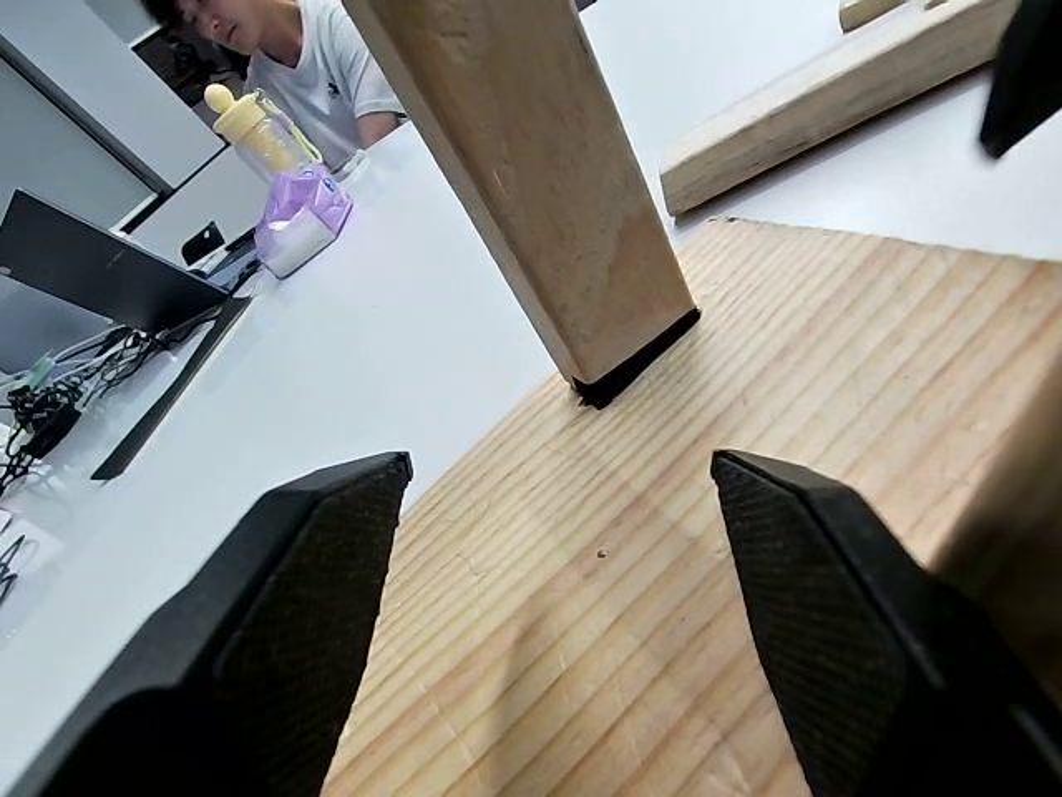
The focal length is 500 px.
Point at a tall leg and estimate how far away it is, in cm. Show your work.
Pixel: (531, 183)
Edges: (465, 209), (619, 118)
Span in the image = √((619 − 465)² + (209 − 118)²) = 179 px
Actual span ≈ 4.7 cm
Distance from the camera = focal length × actual span / span in the image = 500 × 4.7 / 179 = 13.1 cm
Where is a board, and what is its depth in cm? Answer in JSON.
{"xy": [666, 550], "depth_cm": 11.6}
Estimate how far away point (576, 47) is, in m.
0.12
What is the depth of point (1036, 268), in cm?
10.6
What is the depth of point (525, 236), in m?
0.14
